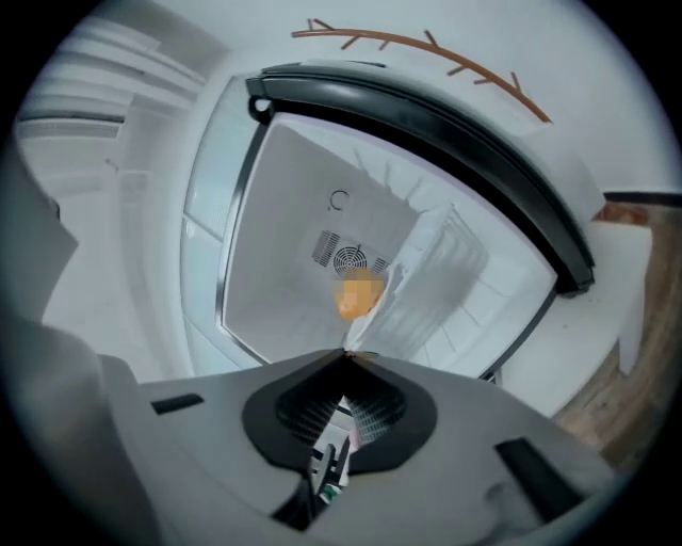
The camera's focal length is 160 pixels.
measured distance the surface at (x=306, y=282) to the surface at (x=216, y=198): 64.6 centimeters
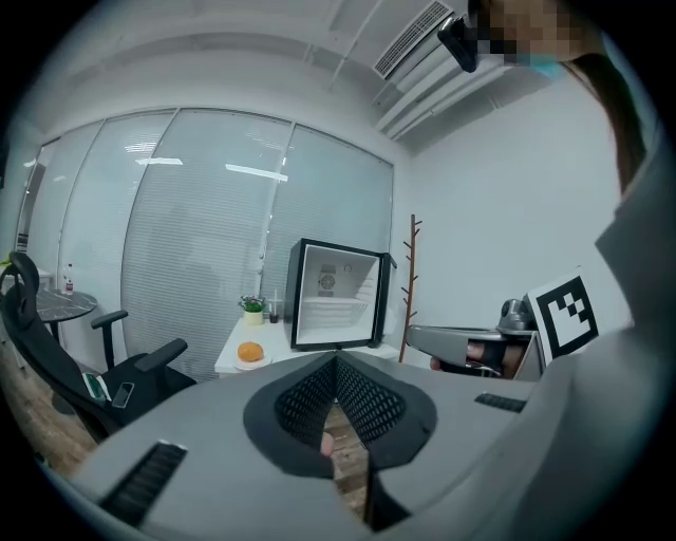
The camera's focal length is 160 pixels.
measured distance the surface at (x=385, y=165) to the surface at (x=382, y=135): 40.0 centimeters
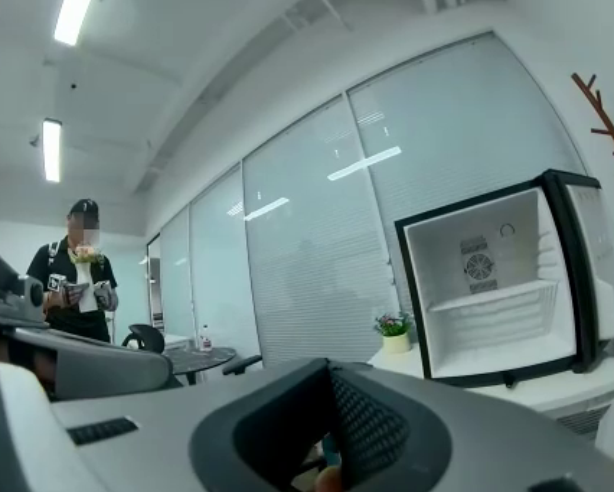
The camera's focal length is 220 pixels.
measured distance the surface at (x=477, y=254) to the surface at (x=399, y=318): 45.2 centimeters
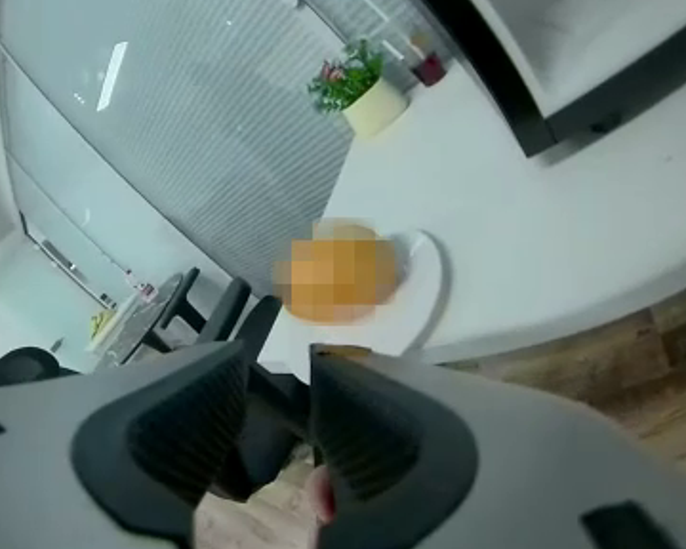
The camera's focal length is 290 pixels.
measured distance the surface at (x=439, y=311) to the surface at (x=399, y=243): 8.0 centimeters
